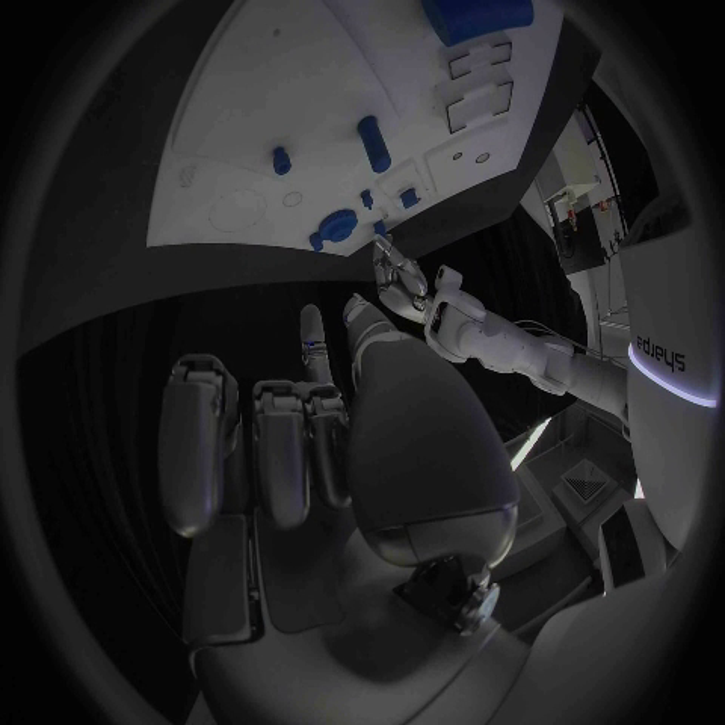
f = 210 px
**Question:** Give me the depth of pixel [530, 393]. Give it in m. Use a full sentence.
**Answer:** The range from the camera to pixel [530, 393] is 1.012m.

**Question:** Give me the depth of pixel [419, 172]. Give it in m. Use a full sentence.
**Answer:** The range from the camera to pixel [419, 172] is 0.216m.

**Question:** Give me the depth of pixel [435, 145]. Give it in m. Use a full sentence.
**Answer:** The range from the camera to pixel [435, 145] is 0.175m.

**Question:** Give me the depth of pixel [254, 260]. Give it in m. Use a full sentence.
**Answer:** The range from the camera to pixel [254, 260] is 0.290m.

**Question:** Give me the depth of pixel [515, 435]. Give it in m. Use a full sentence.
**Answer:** The range from the camera to pixel [515, 435] is 1.065m.

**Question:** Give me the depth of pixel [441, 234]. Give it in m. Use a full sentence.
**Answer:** The range from the camera to pixel [441, 234] is 0.548m.

